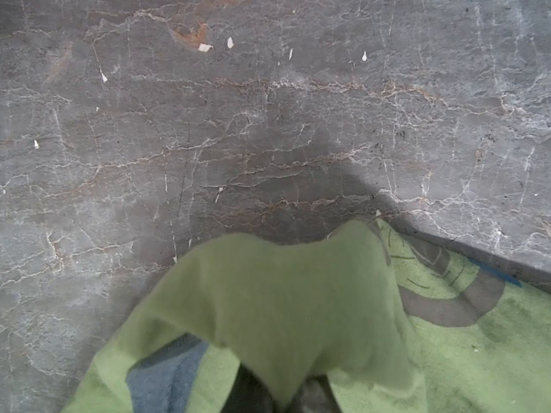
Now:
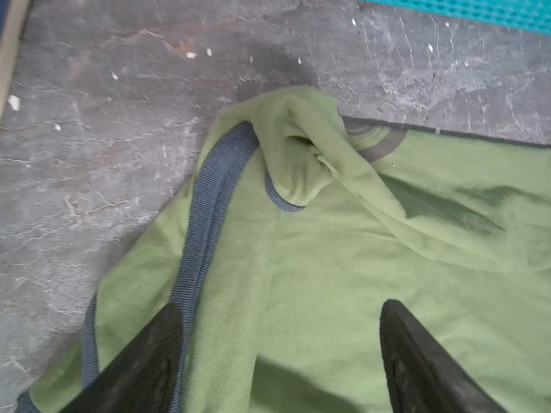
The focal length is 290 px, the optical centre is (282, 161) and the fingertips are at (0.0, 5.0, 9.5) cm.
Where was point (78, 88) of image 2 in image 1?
[59, 93]
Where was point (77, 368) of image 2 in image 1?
out of view
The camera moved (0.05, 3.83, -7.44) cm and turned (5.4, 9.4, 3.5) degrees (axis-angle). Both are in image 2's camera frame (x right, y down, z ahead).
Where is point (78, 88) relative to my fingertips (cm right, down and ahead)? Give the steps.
In image 1: (59, 93)
Lens distortion: small
With the camera's turn undone = (59, 93) rotated by (-5.4, -9.4, -3.5) degrees = (-27, 130)
Parallax in x = -27 - 78 = -105 px
Pixels from centre = -27 - 282 = -309 px
Depth = (focal length · move right - pixels from centre · move ahead) / parallax = (290 · 0.05 - (-309) · (-7.44)) / (-105) = (14.5 - 2298.96) / (-105) = -2284.46 / (-105) = 21.8 cm
Right of the camera ≈ -15.3 cm
Down from the camera ≈ -5.2 cm
From the fingertips = (right, down, depth) - fingertips = (-15.3, -5.2, 21.8) - (0.0, 5.0, 9.5) = (-15.3, -10.2, 12.3) cm
Would closing now pinch that exact spot? no
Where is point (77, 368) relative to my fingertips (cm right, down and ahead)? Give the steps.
In image 1: out of view, so can't triangulate
Estimated depth ≈ 20.0 cm
Right of the camera ≈ -14.1 cm
Down from the camera ≈ 13.4 cm
From the fingertips = (right, down, depth) - fingertips = (-14.1, 13.4, 20.0) - (0.0, 5.0, 9.5) = (-14.1, 8.4, 10.5) cm
Would closing now pinch that exact spot? no
